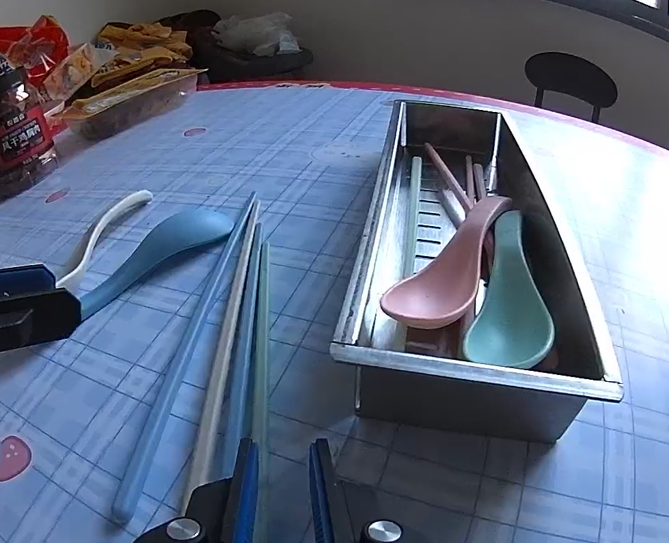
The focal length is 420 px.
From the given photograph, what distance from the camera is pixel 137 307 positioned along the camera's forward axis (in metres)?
0.205

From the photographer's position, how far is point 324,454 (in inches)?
4.19

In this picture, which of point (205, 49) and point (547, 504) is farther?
point (205, 49)

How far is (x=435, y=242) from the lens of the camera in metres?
0.240

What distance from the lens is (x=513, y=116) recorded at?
450 mm

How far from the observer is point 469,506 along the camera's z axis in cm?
12.1

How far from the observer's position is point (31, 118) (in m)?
0.353

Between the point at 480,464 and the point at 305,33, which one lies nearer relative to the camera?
the point at 480,464

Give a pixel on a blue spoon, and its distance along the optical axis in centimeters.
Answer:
(161,251), 22.8 centimeters

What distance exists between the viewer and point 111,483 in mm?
126

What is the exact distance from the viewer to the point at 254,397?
6.23 inches

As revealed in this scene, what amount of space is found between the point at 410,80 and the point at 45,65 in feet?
3.156

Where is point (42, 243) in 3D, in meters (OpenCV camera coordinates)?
(-0.224, -0.031, 0.271)

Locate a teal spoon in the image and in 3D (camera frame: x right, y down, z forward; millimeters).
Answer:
[510, 312], at (73, 15, 164)

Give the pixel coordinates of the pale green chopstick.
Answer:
[260,435]

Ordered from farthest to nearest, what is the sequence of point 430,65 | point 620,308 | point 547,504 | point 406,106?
point 430,65, point 406,106, point 620,308, point 547,504

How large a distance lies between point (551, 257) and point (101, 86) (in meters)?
0.941

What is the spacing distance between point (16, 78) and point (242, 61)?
29.40 inches

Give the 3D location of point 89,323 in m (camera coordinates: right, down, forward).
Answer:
(-0.130, 0.024, 0.197)

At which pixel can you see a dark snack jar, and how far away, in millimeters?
(11, 141), 338 millimeters

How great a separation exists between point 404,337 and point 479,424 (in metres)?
0.054

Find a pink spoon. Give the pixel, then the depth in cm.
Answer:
(441, 285), 18.0 cm

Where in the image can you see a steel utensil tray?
[482, 397]
